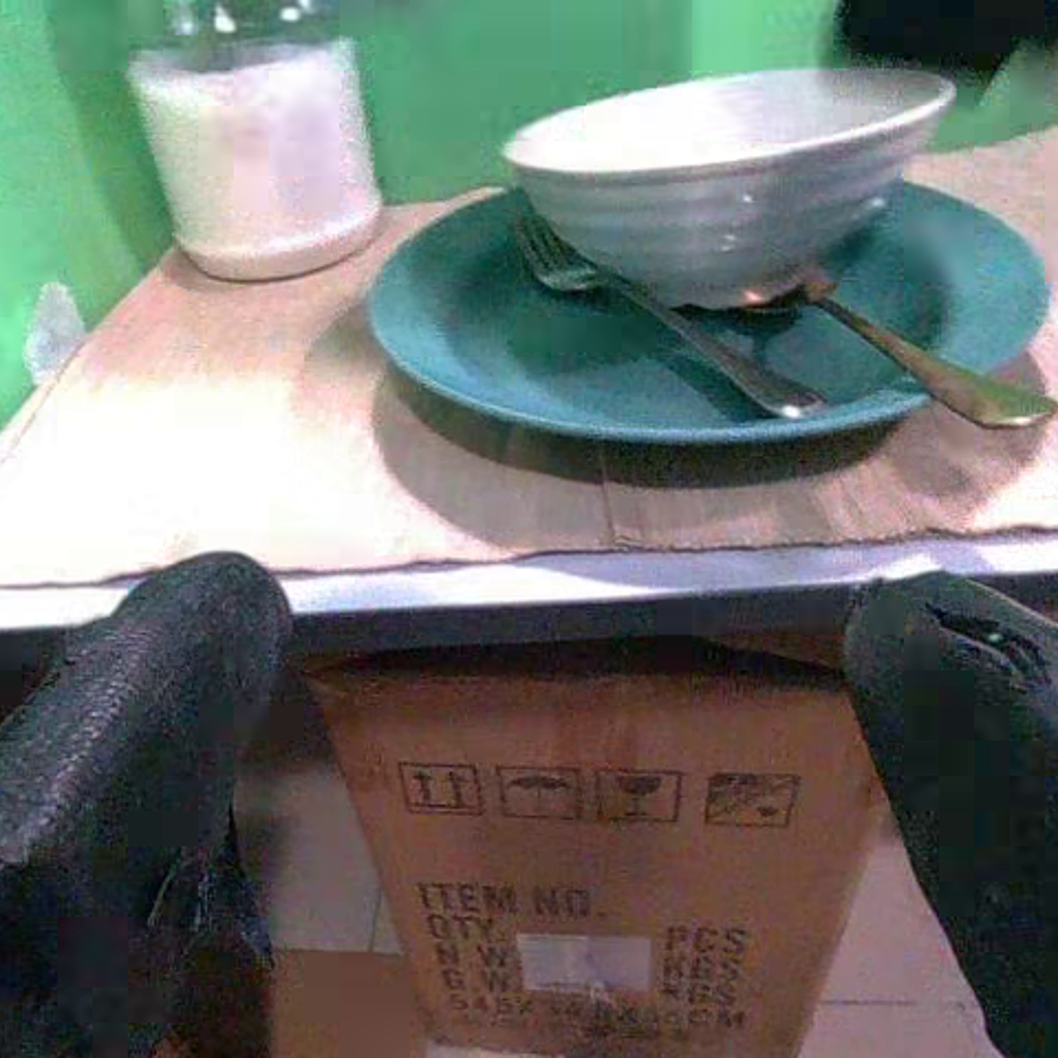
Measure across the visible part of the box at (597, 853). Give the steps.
Physical span: about 30.4 cm
Edges: (376, 863), (868, 842)
Span in the image = sqrt((868 - 376)^2 + (863 - 842)^2) = 492 px
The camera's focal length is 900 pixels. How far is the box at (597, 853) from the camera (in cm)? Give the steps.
Depth = focal length * physical span / span in the image = 900 * 30.4 / 492 = 55.6 cm
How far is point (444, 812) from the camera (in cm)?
53.7
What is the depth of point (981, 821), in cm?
7.2
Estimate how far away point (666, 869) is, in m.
0.554
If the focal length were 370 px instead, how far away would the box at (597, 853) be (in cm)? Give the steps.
Depth = focal length * physical span / span in the image = 370 * 30.4 / 492 = 22.9 cm
